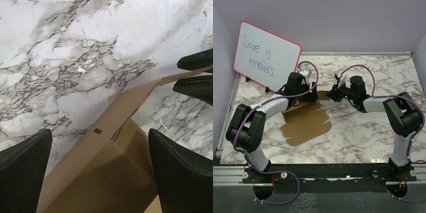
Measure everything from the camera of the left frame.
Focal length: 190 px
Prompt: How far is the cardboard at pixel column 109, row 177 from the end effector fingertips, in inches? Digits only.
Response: 1.5

